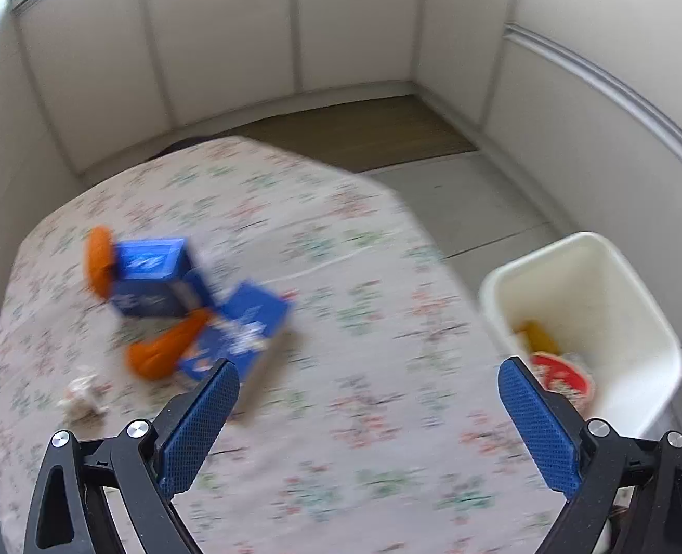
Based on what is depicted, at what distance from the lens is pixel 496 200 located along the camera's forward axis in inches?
27.84

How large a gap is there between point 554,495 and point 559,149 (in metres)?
0.64

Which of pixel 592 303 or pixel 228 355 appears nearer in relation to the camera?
pixel 228 355

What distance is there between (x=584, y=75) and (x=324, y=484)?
715 millimetres

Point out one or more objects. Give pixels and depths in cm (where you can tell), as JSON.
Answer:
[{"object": "floral tablecloth", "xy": [277, 205], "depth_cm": 33.3}, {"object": "red noodle cup", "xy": [563, 380], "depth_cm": 32.0}, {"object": "small crumpled scrap", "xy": [79, 393]}, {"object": "white bin", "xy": [625, 298], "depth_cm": 27.7}]

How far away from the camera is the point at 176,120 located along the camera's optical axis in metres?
0.79

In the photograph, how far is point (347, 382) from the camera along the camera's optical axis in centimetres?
22.8

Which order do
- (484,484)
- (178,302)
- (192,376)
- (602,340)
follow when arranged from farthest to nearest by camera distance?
(602,340)
(178,302)
(192,376)
(484,484)

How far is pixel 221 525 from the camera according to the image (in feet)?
0.54

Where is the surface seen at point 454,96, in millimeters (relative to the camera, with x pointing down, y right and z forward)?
(-528, 318, 785)

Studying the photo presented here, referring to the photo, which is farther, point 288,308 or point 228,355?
point 288,308

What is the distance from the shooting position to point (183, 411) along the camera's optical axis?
0.08 m

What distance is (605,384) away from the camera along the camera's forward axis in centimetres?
32.7

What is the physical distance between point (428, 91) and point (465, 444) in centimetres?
106.1

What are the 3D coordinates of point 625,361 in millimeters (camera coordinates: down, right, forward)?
(116, 373, 289)

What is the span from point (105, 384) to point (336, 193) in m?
0.31

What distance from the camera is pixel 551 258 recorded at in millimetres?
291

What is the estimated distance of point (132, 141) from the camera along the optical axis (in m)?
0.77
